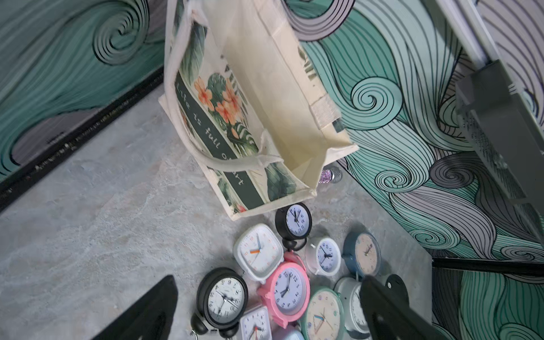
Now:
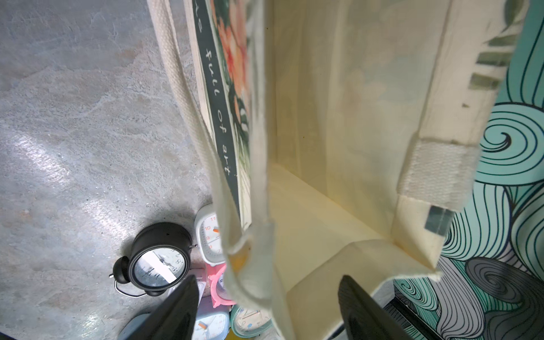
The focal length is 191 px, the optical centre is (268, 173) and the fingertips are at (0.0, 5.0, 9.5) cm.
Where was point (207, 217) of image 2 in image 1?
[241, 244]
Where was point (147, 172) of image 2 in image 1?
[188, 235]
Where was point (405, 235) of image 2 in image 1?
[335, 139]
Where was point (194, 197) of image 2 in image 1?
[226, 239]
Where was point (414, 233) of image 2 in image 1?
[336, 138]
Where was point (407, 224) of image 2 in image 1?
[331, 137]
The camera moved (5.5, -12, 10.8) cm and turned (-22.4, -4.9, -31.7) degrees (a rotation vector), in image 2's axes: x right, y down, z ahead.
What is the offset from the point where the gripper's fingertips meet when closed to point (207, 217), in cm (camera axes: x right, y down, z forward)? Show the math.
Match in image 1: (241, 244)
Lens distortion: small
Without the rotation = (241, 244) rotated by (22.4, 4.9, 31.7) degrees = (246, 151)
Parallax in y = 151 − 217 = -66 px
Pixels from centre = 151 − 173 = -22 px
Depth = (focal length × move down − pixels from centre × move ahead) / parallax = (191 × (-12) − (-22) × 10.8) / (-66) = (-2292 − (-237.6)) / (-66) = -2054.4 / (-66) = 31.1 cm
Right of the camera ≈ -10.0 cm
Down from the camera ≈ 6.7 cm
From the fingertips = (right, down, depth) − fingertips = (-10.0, 6.7, 31.1) − (0.0, 5.0, 9.5) = (-10.0, 1.7, 21.6) cm
Between the fingers? no
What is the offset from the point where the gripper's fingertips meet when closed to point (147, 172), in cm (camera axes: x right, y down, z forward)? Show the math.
Match in image 1: (188, 235)
Lens distortion: small
Without the rotation = (188, 235) rotated by (22.4, 4.9, 31.7) degrees = (207, 117)
Parallax in x = 207 − 147 = 60 px
Pixels from centre = 207 − 268 = -61 px
Depth = (focal length × move right − pixels from centre × move ahead) / parallax = (191 × 5.5 − (-61) × 10.8) / 60 = (1050.5 − (-658.8)) / 60 = 1709.3 / 60 = 28.5 cm
Right of the camera = (x − centre x) × depth / focal length = (147 − 268) × 28.5 / 191 = -18.1 cm
Down from the camera = (y − centre y) × depth / focal length = (172 − 173) × 28.5 / 191 = -0.1 cm
From the fingertips = (right, down, depth) − fingertips = (-18.1, -0.1, 28.5) − (0.0, 5.0, 9.5) = (-18.1, -5.1, 19.0) cm
Between the fingers? no
